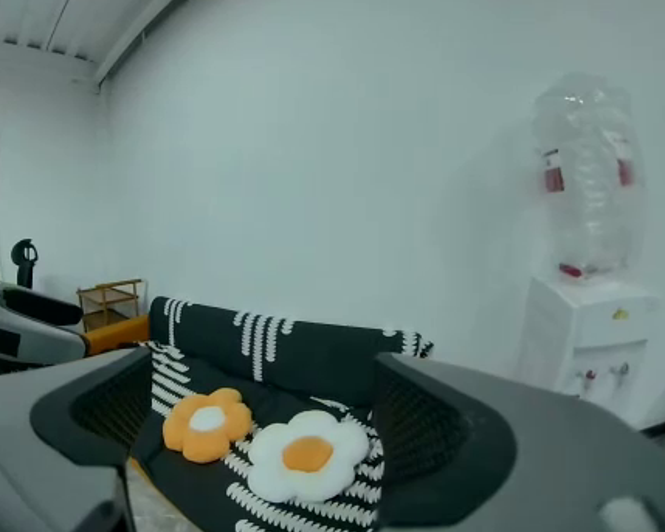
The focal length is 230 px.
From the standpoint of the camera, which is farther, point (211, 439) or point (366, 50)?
point (366, 50)

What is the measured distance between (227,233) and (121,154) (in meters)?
1.343

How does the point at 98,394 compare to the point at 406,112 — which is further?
the point at 406,112

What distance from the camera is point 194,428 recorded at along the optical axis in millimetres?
573

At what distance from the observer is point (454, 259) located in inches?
29.09

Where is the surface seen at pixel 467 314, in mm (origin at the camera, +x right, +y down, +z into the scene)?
(441, 157, 754)

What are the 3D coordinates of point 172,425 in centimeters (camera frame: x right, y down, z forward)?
(-46.3, 53.0, 55.8)

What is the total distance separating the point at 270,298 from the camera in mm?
987

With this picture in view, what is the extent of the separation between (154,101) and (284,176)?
1204mm

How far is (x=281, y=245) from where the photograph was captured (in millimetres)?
925

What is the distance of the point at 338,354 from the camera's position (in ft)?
2.764

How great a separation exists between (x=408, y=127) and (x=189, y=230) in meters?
1.122

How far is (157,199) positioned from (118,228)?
2.246 feet

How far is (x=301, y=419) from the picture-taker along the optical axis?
0.678 metres

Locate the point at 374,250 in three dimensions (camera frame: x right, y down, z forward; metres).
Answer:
(0.143, -0.051, 0.816)

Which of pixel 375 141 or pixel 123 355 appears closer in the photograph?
pixel 123 355

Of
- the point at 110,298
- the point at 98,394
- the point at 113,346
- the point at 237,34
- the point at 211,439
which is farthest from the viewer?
the point at 110,298

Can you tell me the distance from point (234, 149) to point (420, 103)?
773 mm

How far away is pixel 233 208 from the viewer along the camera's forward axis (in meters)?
0.971

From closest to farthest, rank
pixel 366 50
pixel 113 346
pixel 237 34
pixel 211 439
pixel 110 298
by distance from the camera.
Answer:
pixel 211 439 < pixel 366 50 < pixel 237 34 < pixel 113 346 < pixel 110 298

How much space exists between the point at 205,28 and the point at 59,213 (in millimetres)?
1837

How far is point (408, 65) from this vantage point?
64.3 cm

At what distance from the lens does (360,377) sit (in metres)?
0.804
